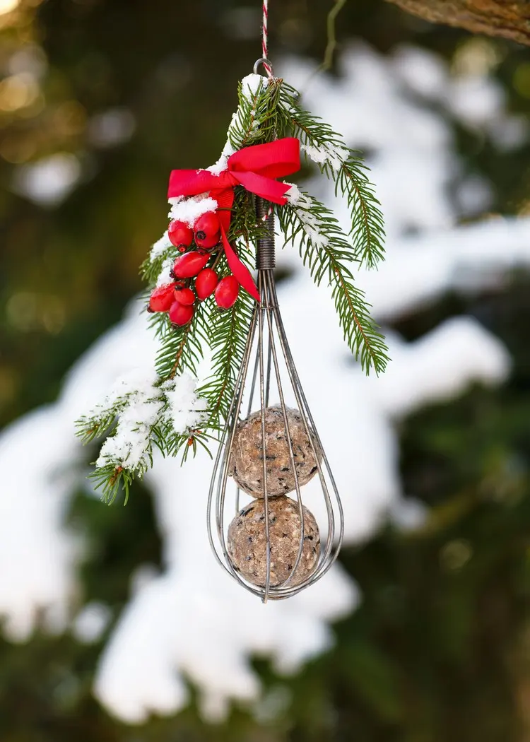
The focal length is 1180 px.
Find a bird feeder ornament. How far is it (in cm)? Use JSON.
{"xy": [247, 340], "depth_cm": 70.8}
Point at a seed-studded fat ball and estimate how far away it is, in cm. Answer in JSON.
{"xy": [279, 540], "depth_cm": 72.4}
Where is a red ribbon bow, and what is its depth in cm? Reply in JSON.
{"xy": [249, 177], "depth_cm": 66.4}
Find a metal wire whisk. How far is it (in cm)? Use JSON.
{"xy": [261, 391], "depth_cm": 69.5}
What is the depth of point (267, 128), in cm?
67.6
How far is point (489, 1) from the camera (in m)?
0.741
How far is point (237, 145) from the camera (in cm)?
69.3
